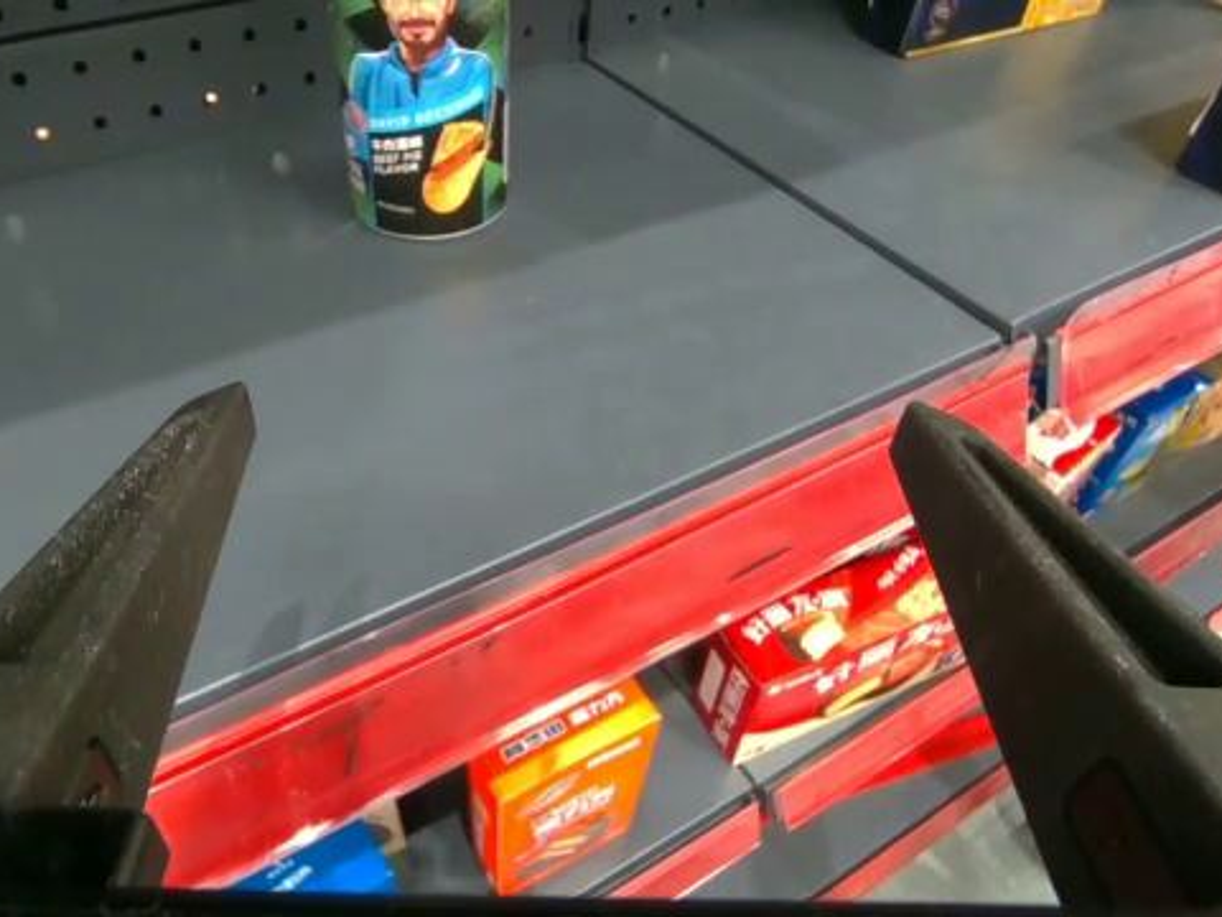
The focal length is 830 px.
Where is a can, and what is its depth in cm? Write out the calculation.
Position in the image: (418, 47)
Opposite edges: (342, 119), (505, 119)
Size in pixels = 505 - 342 = 163 px
True size ≈ 6.3 cm
Depth = focal length × true size / size in pixels = 830 × 6.3 / 163 = 32.1 cm
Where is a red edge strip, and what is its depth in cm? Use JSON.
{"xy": [719, 849], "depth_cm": 55.8}
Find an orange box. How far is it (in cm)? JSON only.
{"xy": [561, 778], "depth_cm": 41.7}
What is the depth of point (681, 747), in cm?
57.5
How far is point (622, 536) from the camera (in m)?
0.243
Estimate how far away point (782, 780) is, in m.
0.566
